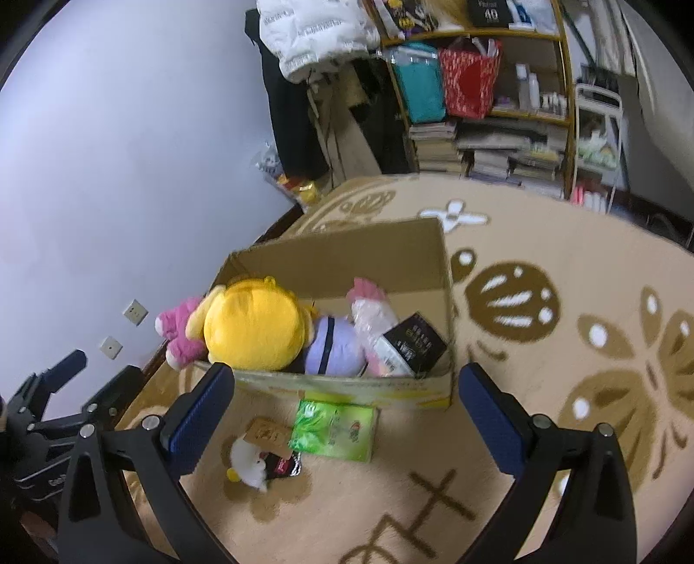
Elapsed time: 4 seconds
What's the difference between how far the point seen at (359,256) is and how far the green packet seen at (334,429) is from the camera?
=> 0.061 metres
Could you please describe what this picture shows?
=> The picture shows a gripper reaching towards an open box of colourful soft items on a patterned beige blanket, with hanging clothes and cluttered shelves in the background.
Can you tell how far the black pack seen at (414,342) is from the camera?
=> 0.224 metres
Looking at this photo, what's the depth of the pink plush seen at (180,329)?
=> 0.208 metres
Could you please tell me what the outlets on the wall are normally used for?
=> They are normally used for plugging in electrical devices to supply them with power.
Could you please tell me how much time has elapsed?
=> The elapsed time is 4 seconds.
